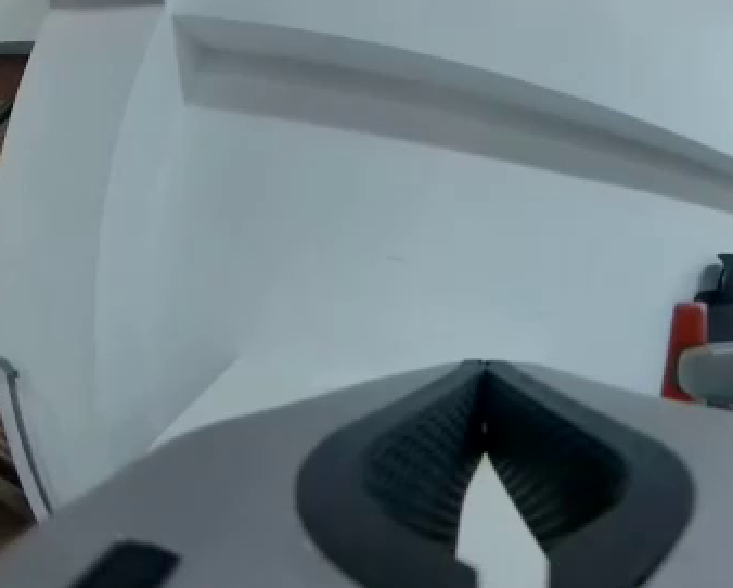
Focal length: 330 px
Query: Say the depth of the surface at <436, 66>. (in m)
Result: 0.581
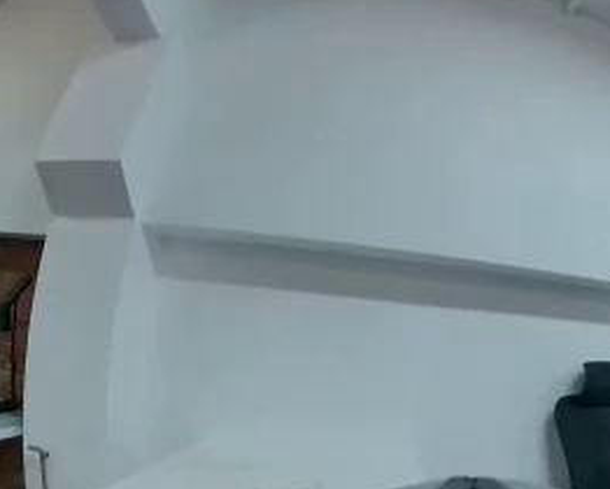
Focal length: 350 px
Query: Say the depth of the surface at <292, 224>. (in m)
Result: 1.226
